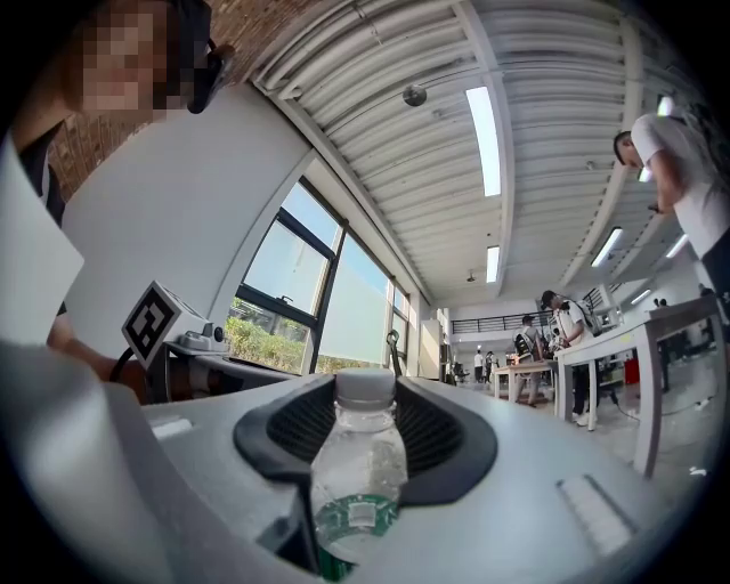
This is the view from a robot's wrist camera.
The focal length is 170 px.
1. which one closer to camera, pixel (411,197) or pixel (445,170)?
Pretty sure it's pixel (445,170).
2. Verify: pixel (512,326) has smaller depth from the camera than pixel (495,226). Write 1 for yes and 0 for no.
0
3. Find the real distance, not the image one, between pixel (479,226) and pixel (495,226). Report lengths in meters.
Estimated: 0.28 m.
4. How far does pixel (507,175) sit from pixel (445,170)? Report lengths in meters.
Approximately 0.75 m.
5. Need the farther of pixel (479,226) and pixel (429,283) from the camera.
The farther one is pixel (429,283).
